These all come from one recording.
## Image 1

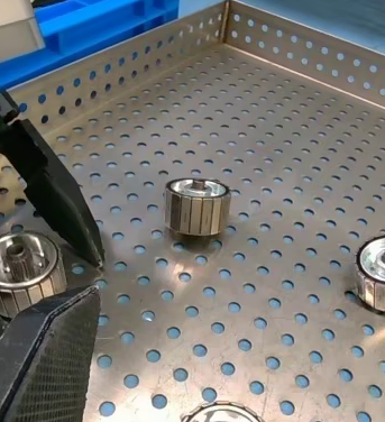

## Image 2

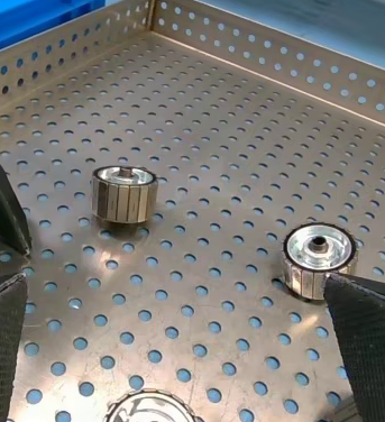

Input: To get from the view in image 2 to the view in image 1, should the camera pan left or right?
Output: left
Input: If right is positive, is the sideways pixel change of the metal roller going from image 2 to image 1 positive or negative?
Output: positive
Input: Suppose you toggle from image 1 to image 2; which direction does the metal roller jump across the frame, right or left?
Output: left
